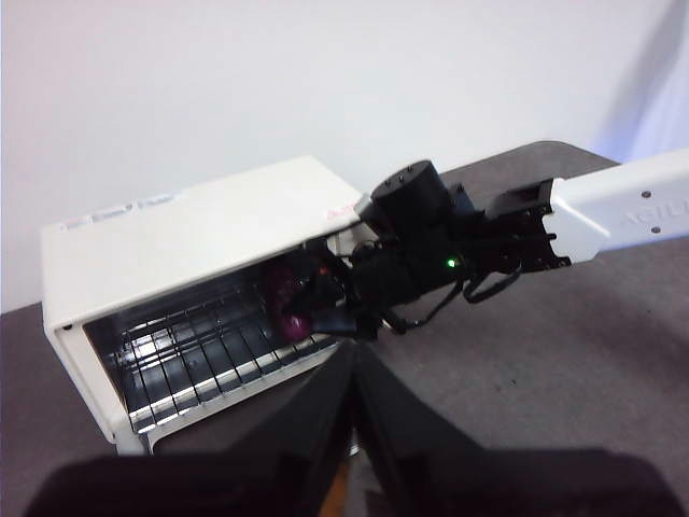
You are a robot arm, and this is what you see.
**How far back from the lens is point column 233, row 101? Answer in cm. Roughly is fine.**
80 cm

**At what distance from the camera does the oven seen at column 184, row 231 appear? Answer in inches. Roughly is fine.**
22 in

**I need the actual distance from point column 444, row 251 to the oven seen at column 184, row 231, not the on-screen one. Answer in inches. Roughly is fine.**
12 in

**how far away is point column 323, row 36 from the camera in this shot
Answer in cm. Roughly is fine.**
82 cm

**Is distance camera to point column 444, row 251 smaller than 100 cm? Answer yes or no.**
Yes

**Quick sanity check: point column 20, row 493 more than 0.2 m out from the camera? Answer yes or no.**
Yes

